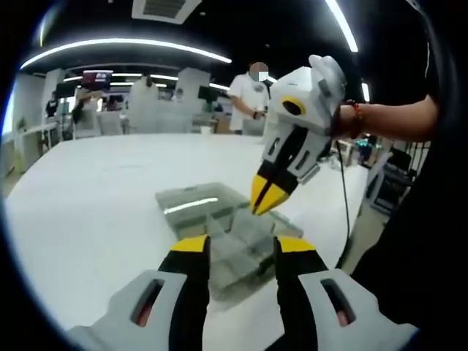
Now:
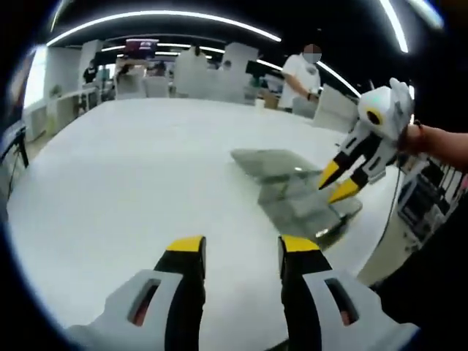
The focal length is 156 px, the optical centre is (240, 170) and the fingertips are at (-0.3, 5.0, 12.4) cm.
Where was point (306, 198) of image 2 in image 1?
[251, 226]
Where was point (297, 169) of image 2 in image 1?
[239, 199]
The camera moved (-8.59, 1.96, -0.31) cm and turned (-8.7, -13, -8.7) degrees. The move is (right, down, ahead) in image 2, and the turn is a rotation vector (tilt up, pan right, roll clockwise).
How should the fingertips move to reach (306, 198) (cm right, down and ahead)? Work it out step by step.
Match in image 1: (251, 226)
Lens distortion: too large to triangulate
Estimated depth ≈ 27.9 cm
Right of the camera ≈ 12.7 cm
Down from the camera ≈ 5.5 cm
Offset = (right, down, depth) − fingertips = (12.7, 5.5, 27.9) − (-0.3, 5.0, 12.4) = (13.0, 0.5, 15.5) cm
If I closed now, would that point be between the fingertips? no
